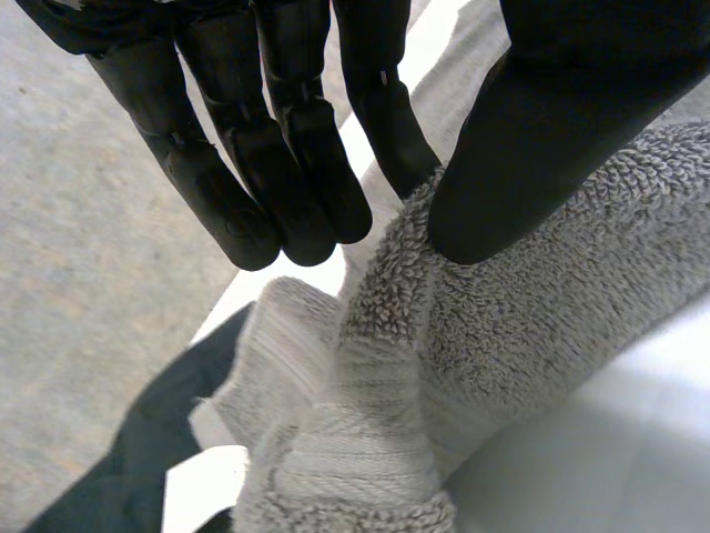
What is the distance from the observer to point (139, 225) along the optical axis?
1.722 ft

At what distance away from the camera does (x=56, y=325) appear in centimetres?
48.8

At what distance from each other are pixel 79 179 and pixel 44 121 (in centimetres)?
6.7

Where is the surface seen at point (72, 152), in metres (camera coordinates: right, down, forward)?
(-0.318, -0.132, 0.484)

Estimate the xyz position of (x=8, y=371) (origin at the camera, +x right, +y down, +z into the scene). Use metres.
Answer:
(-0.378, 0.110, 0.469)

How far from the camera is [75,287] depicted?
0.496 m

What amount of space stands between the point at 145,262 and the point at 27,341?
0.485 feet

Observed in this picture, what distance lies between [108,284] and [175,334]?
100 millimetres

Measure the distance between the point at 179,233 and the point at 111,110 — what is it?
15.9 cm

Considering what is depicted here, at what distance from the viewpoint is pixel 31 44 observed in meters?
0.458

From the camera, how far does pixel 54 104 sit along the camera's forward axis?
0.472 m

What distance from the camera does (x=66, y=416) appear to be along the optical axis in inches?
19.56

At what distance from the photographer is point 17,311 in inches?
18.48

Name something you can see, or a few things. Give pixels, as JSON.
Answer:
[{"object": "bunched towel", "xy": [467, 366]}]

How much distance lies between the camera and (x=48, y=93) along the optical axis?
468 millimetres
